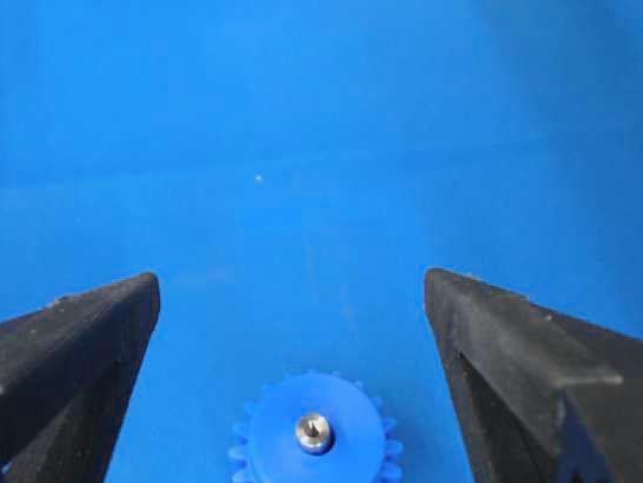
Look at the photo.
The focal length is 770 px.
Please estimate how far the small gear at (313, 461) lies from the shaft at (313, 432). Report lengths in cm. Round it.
1 cm
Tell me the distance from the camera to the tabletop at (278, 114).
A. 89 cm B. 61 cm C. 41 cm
C. 41 cm
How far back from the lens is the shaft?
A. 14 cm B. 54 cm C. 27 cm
C. 27 cm
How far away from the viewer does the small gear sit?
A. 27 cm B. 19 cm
A. 27 cm
